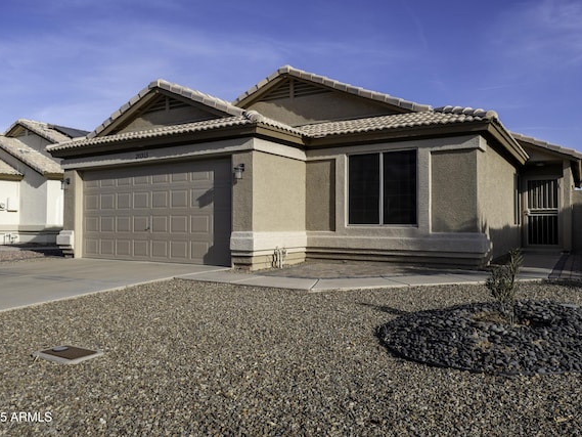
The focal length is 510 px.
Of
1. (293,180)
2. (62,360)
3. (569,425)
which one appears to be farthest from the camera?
(293,180)

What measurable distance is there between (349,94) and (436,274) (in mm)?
5965

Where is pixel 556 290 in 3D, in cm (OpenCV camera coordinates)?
(442, 119, 841)

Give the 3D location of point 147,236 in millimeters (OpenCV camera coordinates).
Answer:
(-3699, 475, 13395)

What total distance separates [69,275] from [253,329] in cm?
632

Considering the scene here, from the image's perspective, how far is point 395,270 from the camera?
11.1 m

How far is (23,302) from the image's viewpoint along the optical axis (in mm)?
7811

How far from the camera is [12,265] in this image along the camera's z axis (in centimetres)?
1315

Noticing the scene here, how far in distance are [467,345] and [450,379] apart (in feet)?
2.31

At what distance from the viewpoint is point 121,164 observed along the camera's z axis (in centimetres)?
1386

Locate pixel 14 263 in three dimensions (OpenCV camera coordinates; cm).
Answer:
(-728, 119, 1376)

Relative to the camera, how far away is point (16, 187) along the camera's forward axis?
76.1 feet

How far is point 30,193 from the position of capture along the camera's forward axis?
22.9 m

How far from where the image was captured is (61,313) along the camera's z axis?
7.18 m

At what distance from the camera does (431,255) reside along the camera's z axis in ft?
37.8

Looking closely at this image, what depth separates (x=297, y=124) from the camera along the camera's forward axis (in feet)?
48.4

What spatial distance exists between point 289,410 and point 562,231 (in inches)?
632

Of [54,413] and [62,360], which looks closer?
[54,413]

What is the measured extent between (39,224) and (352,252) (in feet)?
52.6

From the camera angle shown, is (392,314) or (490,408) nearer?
(490,408)

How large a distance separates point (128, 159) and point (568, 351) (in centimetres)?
1157

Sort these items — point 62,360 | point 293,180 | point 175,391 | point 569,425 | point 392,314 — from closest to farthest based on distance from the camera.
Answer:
1. point 569,425
2. point 175,391
3. point 62,360
4. point 392,314
5. point 293,180
